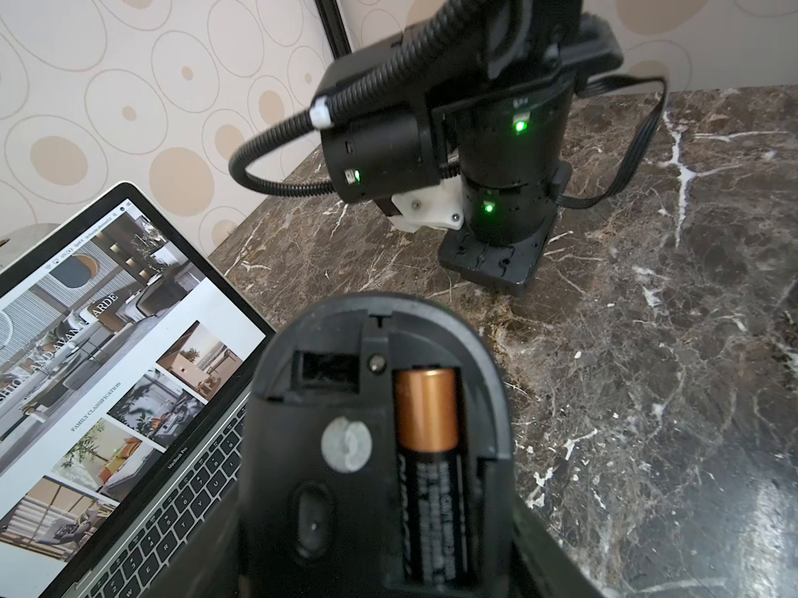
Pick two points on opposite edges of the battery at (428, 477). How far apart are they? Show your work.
Real span ≈ 1.3 cm
Endpoints: (399, 479), (462, 475)
Apparent span = √((462 - 399)² + (479 - 475)²) = 63 px
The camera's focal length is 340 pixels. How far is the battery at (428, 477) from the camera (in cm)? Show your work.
Distance = focal length × real span / apparent span = 340 × 1.3 / 63 = 7.0 cm
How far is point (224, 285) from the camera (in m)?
0.340
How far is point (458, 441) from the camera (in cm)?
6.9
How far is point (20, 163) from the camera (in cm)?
42.3
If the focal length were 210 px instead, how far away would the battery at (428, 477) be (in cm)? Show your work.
Distance = focal length × real span / apparent span = 210 × 1.3 / 63 = 4.3 cm
